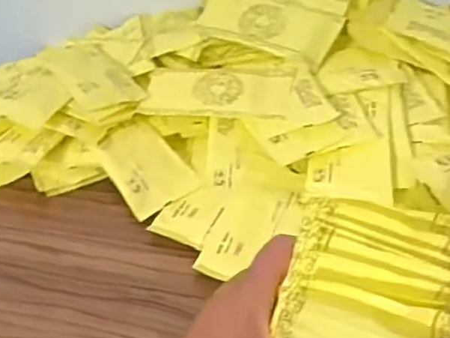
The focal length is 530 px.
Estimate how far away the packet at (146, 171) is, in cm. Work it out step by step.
Edges: (119, 125), (170, 201)
Actual span: about 10.6 cm
Span in pixels = sqrt((170 - 119)^2 + (201 - 125)^2) = 92 px
Distance from the camera = focal length * actual span / span in pixels = 530 * 10.6 / 92 = 61.1 cm
